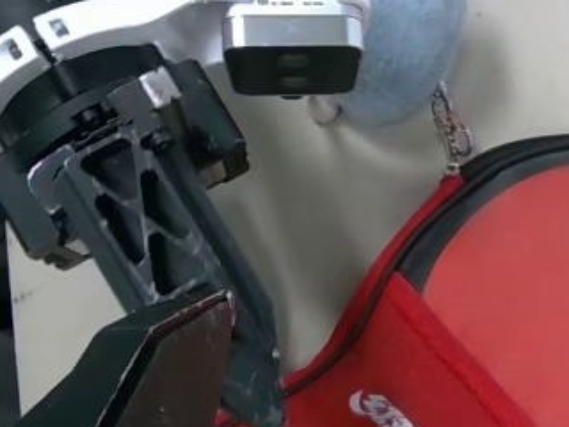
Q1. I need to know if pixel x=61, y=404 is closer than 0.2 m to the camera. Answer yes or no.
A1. yes

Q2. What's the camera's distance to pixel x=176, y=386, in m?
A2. 0.083 m

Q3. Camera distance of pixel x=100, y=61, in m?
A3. 0.192 m

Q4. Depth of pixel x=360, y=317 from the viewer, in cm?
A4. 24.7 cm

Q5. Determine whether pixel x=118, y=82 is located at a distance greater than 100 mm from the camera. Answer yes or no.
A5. yes

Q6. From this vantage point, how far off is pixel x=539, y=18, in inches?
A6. 13.8 in

